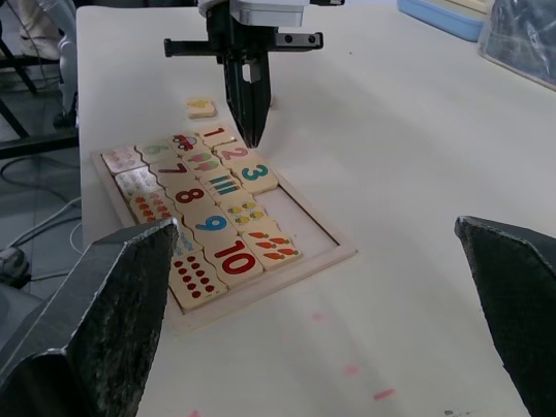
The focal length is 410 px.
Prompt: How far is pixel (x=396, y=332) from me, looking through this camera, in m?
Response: Pixel (x=396, y=332) sits about 0.223 meters away.

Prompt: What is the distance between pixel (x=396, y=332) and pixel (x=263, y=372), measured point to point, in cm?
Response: Estimated: 7.8 centimeters.

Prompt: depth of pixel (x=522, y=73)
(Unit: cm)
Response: Estimated at 53.4 centimeters.

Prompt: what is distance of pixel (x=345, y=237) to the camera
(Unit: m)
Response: About 0.279 meters.

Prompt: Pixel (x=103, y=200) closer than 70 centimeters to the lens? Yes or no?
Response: yes

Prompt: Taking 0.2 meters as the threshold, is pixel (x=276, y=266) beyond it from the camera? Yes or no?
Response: yes

